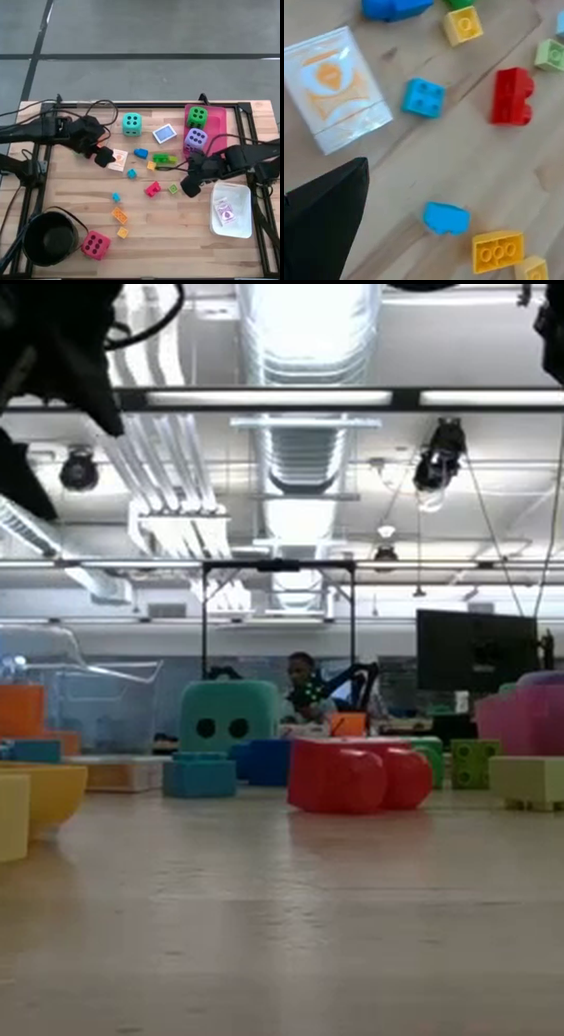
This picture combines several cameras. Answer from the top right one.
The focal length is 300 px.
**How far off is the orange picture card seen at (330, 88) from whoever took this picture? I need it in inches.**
roughly 9.8 in

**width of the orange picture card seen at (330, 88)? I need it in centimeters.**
roughly 6.6 cm

